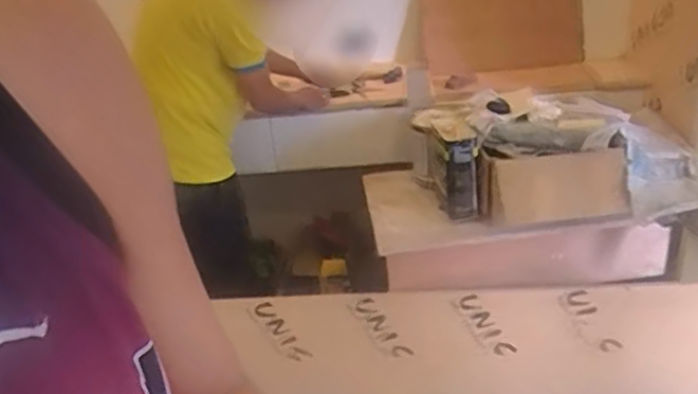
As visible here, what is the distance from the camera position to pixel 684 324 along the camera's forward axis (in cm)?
181.9

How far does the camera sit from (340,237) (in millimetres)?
2796

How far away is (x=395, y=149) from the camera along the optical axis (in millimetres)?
2250

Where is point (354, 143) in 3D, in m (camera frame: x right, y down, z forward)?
(0.021, -0.189, 2.340)

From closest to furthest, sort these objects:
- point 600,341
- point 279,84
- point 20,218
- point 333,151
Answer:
point 20,218, point 600,341, point 279,84, point 333,151

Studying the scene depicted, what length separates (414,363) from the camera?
2012 mm

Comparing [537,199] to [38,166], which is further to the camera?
[537,199]

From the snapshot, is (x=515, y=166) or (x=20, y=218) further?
(x=515, y=166)

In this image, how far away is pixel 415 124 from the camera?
6.573 feet

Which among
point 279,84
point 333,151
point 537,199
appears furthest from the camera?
point 333,151

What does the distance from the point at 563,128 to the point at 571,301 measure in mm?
491

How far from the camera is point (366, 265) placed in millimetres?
2700

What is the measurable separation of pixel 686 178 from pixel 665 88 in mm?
407

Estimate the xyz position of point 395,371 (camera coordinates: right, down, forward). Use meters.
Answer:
(0.141, 0.533, 2.020)

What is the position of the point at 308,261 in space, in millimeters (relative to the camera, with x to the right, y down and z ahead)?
(-172, 270, 2786)

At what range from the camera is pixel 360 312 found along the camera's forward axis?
2.007 metres

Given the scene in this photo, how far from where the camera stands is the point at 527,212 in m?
1.707

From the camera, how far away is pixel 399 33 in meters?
2.693

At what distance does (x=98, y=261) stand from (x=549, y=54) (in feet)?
7.424

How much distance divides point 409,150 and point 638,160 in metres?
0.727

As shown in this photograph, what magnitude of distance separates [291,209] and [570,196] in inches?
57.11

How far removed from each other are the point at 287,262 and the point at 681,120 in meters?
1.597

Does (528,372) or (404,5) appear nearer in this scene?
(528,372)
